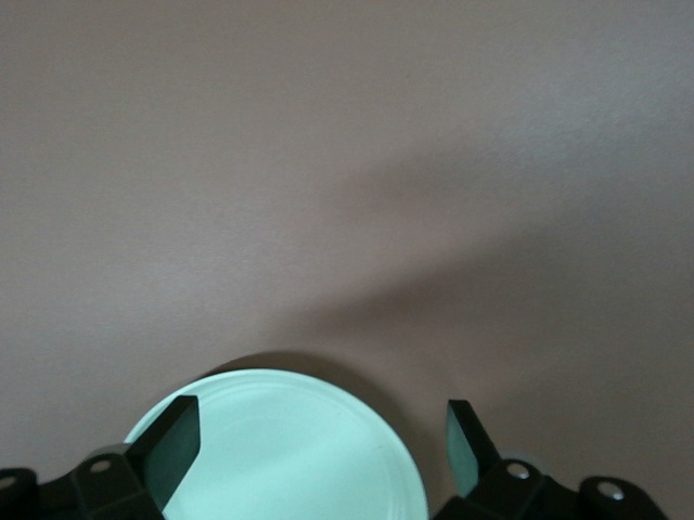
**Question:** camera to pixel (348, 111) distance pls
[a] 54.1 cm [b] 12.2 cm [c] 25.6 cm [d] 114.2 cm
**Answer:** c

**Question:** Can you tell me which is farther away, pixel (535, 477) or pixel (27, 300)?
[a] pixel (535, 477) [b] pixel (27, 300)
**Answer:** b

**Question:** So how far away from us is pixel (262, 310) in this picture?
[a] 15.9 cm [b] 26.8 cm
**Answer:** b

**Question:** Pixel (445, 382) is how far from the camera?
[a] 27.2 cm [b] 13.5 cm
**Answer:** a

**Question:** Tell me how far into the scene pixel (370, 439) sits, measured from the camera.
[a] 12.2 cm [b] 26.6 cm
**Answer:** b

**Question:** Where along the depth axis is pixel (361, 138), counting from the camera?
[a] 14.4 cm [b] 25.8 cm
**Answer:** b

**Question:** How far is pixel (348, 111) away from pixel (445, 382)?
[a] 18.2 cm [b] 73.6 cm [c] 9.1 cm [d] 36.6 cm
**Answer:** a

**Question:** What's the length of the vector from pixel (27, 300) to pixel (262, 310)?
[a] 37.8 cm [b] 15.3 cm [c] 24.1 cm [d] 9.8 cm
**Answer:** b

